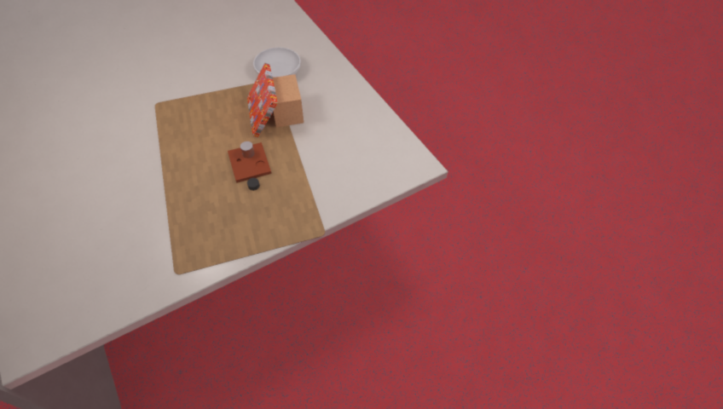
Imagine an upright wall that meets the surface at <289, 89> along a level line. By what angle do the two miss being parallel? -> 90 degrees
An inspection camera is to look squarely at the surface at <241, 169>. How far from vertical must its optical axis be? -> 0 degrees
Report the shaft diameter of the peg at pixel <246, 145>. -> 2.9 cm
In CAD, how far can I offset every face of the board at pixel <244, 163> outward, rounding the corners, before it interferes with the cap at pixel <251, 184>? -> 0.9 cm
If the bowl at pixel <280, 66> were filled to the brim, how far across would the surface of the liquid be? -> 12.7 cm
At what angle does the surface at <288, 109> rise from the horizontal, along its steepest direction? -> 90 degrees
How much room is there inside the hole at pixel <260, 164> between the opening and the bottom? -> 0.4 cm
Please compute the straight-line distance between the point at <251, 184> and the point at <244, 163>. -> 7.4 cm
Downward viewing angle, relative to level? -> 54 degrees
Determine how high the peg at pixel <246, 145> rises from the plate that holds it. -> 2.9 cm
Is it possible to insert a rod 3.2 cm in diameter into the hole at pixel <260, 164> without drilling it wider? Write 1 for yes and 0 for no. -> 0
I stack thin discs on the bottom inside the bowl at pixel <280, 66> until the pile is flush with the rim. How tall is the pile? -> 2.9 cm
